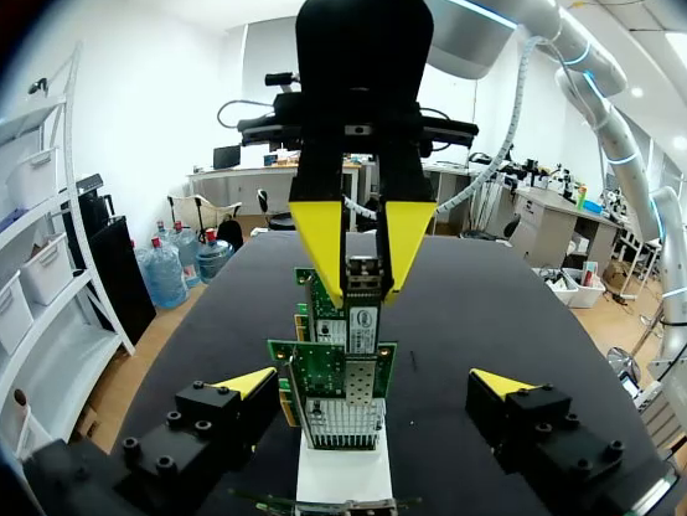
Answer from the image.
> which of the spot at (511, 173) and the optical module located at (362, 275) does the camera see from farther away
the spot at (511, 173)
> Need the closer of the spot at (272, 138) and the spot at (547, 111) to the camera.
the spot at (272, 138)
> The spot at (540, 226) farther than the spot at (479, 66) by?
127.7 centimetres
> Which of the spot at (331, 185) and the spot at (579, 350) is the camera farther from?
the spot at (579, 350)
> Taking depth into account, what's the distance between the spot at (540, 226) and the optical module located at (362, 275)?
195.3 centimetres
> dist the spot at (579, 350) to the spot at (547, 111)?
325.9 centimetres
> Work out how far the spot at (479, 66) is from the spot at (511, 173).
202.1 centimetres
